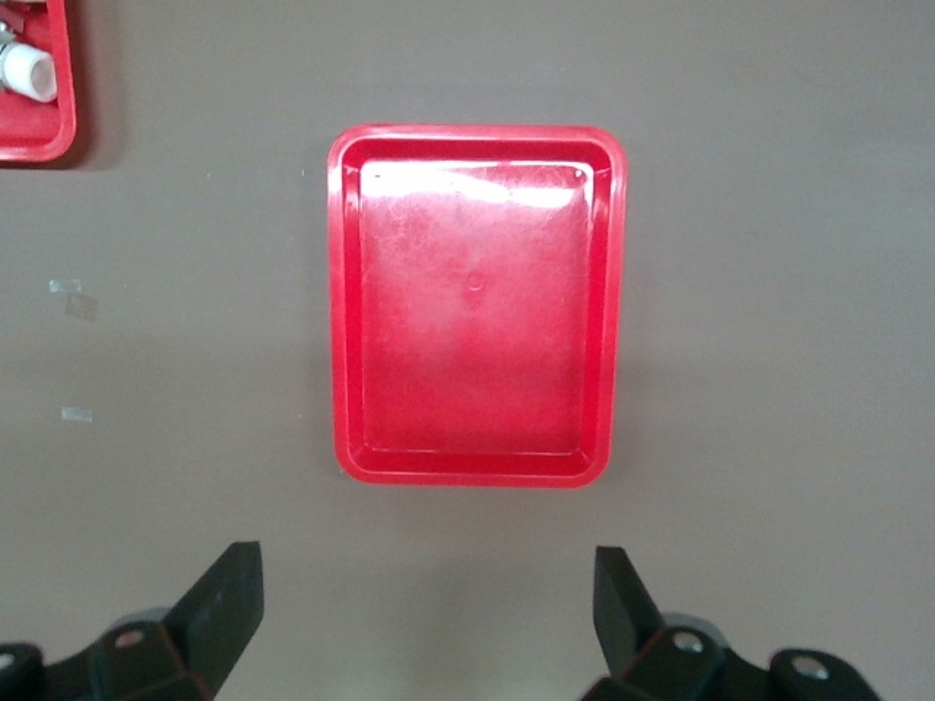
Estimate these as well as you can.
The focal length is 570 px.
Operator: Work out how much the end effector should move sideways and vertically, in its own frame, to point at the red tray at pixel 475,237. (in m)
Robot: Shift 0.019 m to the right and 0.125 m up.
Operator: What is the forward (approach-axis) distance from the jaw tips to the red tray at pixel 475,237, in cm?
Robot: About 38.9 cm, forward only.
